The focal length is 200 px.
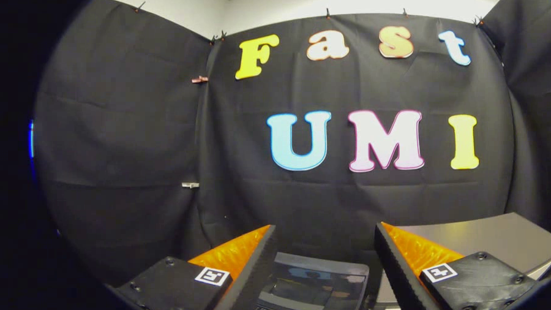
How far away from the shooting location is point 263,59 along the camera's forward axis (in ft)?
3.514

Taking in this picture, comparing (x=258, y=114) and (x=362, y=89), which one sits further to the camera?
(x=258, y=114)

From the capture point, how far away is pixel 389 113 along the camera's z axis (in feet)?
2.575

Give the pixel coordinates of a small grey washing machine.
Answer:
(312, 298)

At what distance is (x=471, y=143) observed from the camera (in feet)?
1.961

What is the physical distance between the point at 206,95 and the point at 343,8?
3.642ft

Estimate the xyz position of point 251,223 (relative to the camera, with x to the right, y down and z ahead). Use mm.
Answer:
(-146, 425, 1045)

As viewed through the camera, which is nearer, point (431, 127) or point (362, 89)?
point (431, 127)

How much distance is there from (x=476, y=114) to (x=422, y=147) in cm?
37.8

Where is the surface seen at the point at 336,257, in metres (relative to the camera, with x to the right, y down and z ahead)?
(0.267, 0.593, 0.850)

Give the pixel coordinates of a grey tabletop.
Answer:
(493, 240)

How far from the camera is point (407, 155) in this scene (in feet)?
2.443

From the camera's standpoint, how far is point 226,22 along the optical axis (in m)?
1.389

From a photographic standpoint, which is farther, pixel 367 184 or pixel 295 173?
pixel 295 173

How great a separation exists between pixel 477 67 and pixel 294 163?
47.01 inches

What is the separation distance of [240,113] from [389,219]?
39.09 inches

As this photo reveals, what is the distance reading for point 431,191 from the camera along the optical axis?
685 millimetres

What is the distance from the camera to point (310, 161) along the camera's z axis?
92.9 centimetres

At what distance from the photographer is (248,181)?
105.5cm
